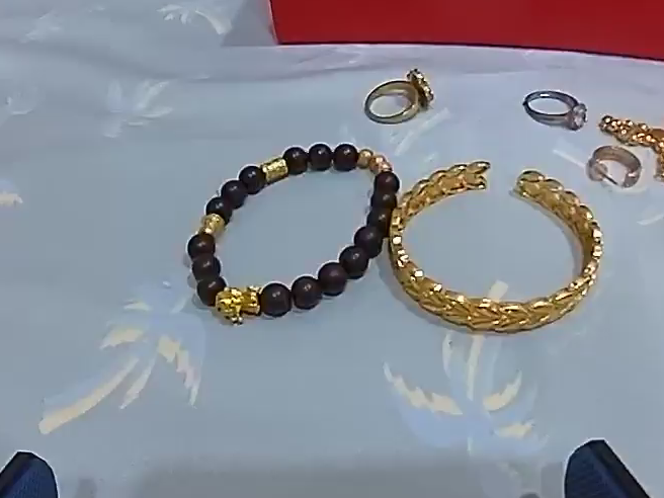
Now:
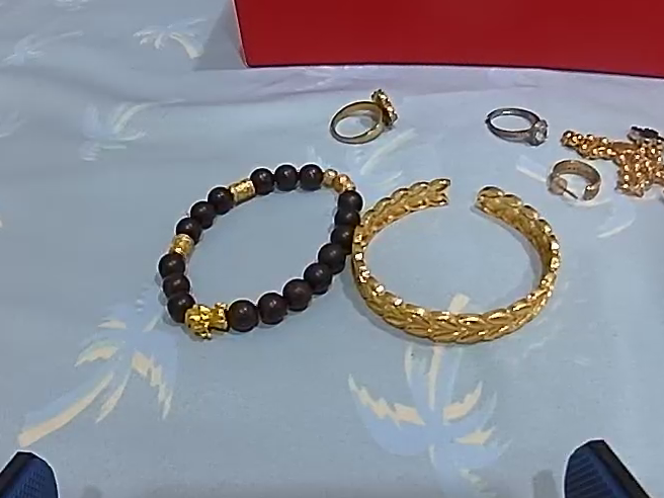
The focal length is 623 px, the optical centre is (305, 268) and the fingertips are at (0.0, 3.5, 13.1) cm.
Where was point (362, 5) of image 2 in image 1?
out of view
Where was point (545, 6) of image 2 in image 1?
out of view
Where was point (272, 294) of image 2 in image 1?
[306, 277]
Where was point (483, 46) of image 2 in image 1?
[516, 27]
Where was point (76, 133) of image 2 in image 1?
[99, 109]
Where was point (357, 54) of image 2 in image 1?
[389, 33]
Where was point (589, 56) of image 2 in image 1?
[624, 40]
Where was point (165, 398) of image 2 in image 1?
[192, 384]
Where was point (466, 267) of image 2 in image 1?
[506, 253]
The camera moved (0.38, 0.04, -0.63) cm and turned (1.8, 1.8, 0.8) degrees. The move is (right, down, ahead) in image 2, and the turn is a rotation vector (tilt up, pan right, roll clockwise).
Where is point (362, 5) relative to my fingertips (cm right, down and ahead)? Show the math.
Same point in image 1: out of view, so can't triangulate
Depth by eye ≈ 23.7 cm
Right of the camera ≈ 2.3 cm
Down from the camera ≈ -10.7 cm
From the fingertips = (right, down, depth) − fingertips = (2.3, -10.7, 23.7) − (0.0, 3.5, 13.1) = (2.3, -14.2, 10.6) cm
Between the fingers? no
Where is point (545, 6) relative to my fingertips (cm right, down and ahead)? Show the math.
Same point in image 1: out of view, so can't triangulate
Depth by eye ≈ 22.5 cm
Right of the camera ≈ 9.8 cm
Down from the camera ≈ -10.7 cm
From the fingertips = (right, down, depth) − fingertips = (9.8, -10.7, 22.5) − (0.0, 3.5, 13.1) = (9.8, -14.2, 9.4) cm
Between the fingers? no
